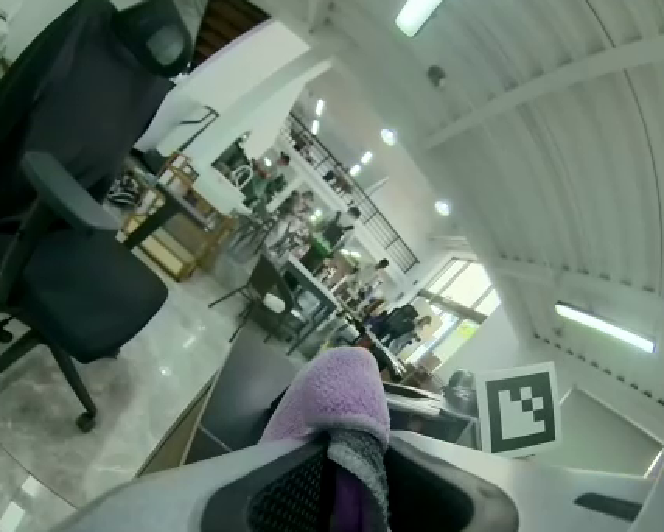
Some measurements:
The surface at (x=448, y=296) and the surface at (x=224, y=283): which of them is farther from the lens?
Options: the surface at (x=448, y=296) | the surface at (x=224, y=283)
the surface at (x=448, y=296)

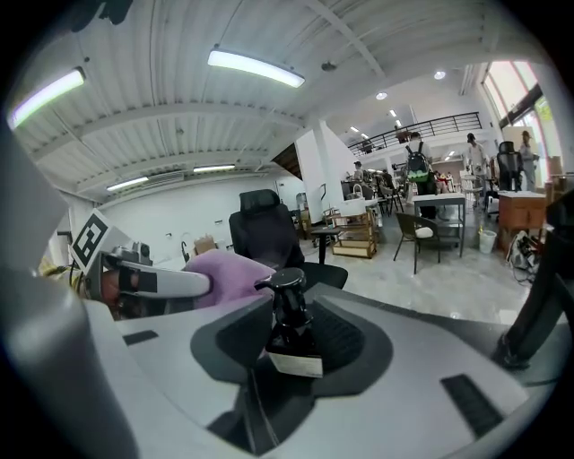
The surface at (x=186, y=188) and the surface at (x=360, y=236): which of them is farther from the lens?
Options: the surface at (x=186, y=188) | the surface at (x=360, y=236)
the surface at (x=186, y=188)

